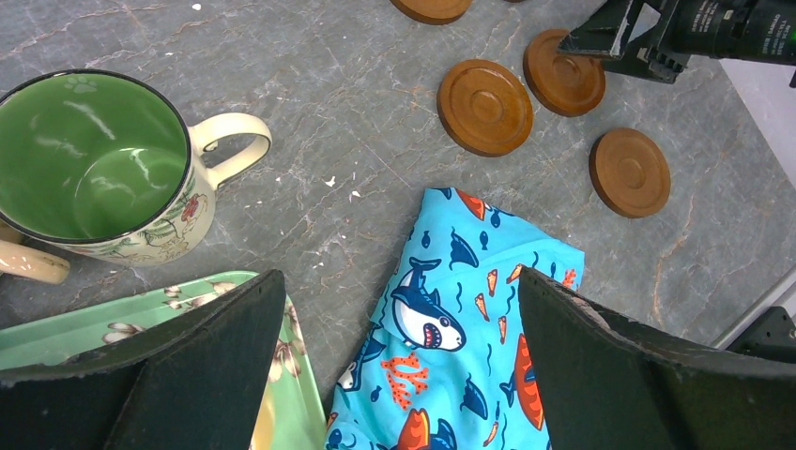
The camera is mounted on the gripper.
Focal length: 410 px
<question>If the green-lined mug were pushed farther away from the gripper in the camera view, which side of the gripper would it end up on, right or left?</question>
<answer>Left.</answer>
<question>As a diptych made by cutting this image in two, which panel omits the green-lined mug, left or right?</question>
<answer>Right.</answer>
